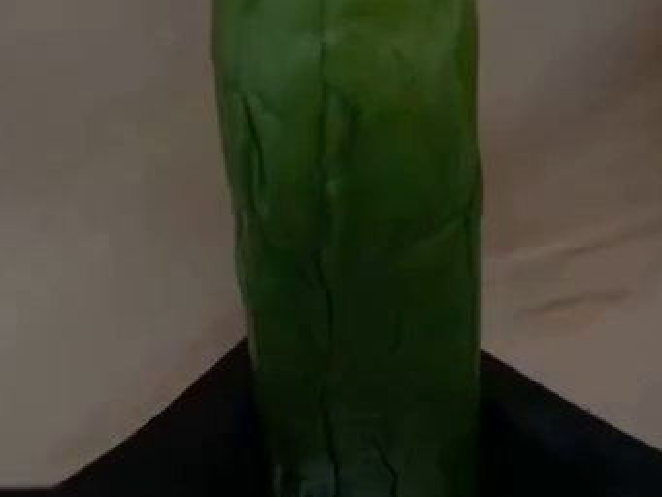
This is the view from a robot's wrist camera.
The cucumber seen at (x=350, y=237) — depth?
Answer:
around 0.070 meters
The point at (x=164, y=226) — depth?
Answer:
around 0.139 meters
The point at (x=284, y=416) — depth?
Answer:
around 0.078 meters
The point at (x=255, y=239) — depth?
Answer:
around 0.073 meters
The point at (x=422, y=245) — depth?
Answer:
around 0.072 meters
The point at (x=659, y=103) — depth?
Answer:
around 0.148 meters
